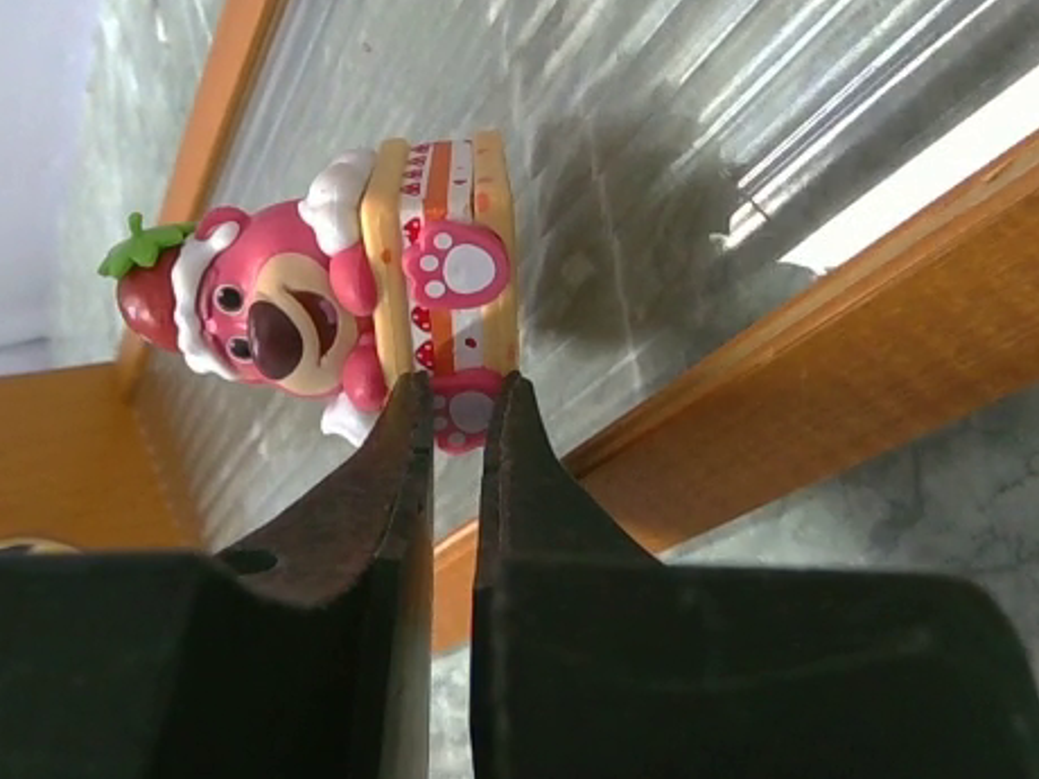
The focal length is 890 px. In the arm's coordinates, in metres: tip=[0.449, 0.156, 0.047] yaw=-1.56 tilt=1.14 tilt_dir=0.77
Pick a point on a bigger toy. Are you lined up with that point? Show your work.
Bigger toy: at (371, 281)
Where the gripper would land if lowered vertically: (621, 371)
Error right in the picture ≈ -0.003 m
Error up in the picture ≈ 0.020 m
Picture right, in the arm's axes = (cos(yaw), sin(yaw)) = (cos(-1.56), sin(-1.56)) = (0.011, -1.000)
Picture up, in the arm's axes = (-sin(yaw), cos(yaw)) = (1.000, 0.011)
Move = error right × picture right + error up × picture up = -0.003 × (0.011, -1.000) + 0.020 × (1.000, 0.011) = (0.020, 0.003) m
Goal = tip + move = (0.449, 0.156) + (0.020, 0.003) = (0.469, 0.159) m
Distance to move = √(0.020² + 0.003²) = 0.02022 m
Lined up (within 0.02 m)? 0.02022 ≥ 0.02, so no
